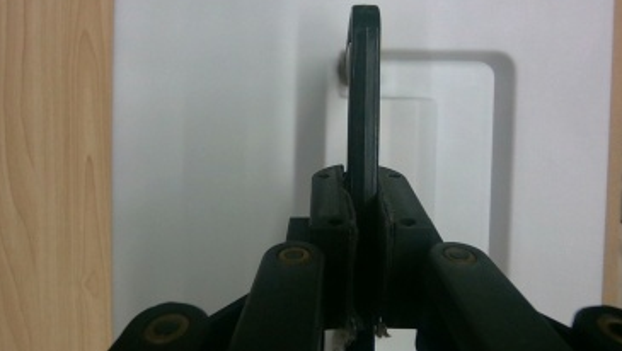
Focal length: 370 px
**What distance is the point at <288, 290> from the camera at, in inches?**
2.5 inches

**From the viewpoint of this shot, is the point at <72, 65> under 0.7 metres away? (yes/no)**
yes

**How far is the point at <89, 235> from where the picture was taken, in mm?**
300 millimetres

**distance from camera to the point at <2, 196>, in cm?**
30.5 centimetres

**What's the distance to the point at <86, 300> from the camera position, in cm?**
30.1 centimetres

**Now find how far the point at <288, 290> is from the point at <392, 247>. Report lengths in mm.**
26 millimetres

